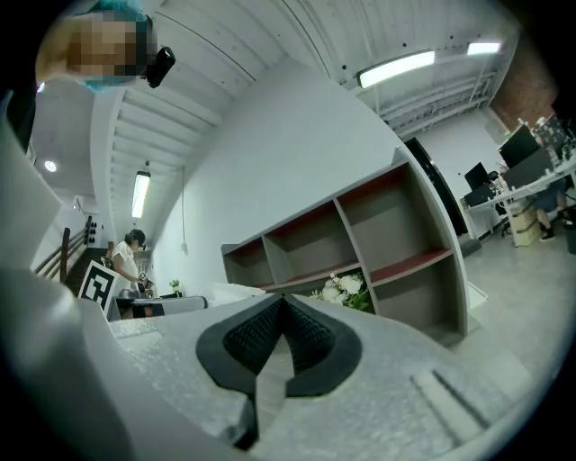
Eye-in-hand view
- What's the distance to the surface at x=292, y=340 from the camera position? (in cm) Digits only.
= 8.7
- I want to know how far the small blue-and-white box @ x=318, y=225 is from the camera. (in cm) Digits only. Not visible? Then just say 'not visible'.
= not visible
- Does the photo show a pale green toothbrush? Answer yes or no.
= no
- Where in the image do you see a shelf, and how far from the camera (in cm)? Not visible? Then just say 'not visible'.
= x=360, y=235, 46.5 cm
- How far from the camera would you say the surface at x=239, y=184 is? (in cm) Digits only.
= 83.2
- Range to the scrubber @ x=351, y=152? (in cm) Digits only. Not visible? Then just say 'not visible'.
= not visible
